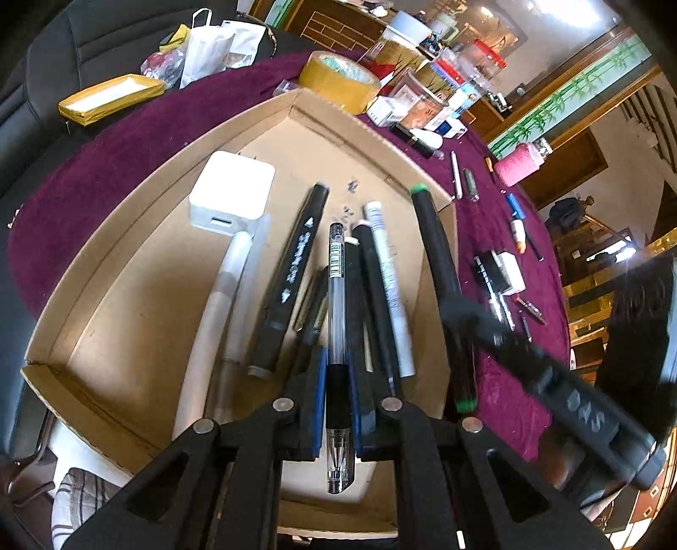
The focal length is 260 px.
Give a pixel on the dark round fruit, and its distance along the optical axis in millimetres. I can't tell, because I don't see any dark round fruit.
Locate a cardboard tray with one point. (140, 262)
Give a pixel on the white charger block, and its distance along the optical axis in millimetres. (232, 196), 136 mm
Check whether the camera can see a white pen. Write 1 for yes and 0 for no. 1
